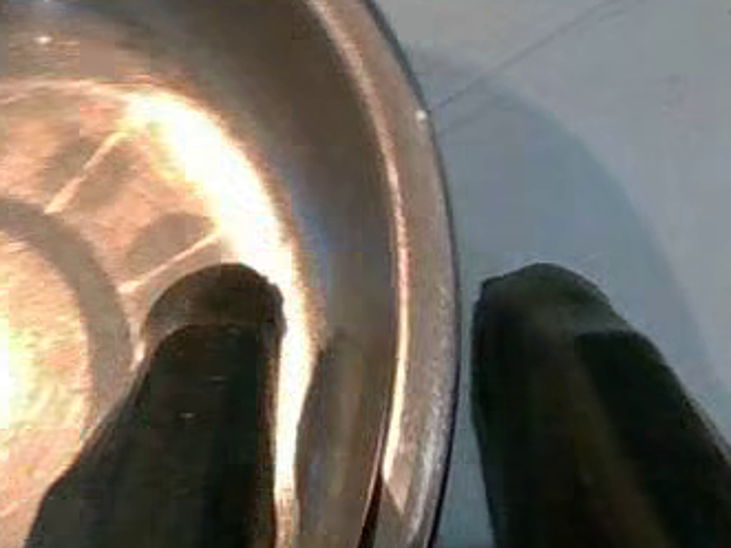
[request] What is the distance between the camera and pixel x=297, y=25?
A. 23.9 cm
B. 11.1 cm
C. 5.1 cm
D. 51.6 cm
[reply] B
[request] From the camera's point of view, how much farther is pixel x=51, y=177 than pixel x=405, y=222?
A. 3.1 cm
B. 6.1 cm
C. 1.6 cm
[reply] B
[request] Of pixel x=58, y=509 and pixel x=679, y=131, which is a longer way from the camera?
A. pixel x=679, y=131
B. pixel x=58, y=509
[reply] A
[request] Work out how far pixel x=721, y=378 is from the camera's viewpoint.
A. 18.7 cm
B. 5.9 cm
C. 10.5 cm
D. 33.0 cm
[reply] C
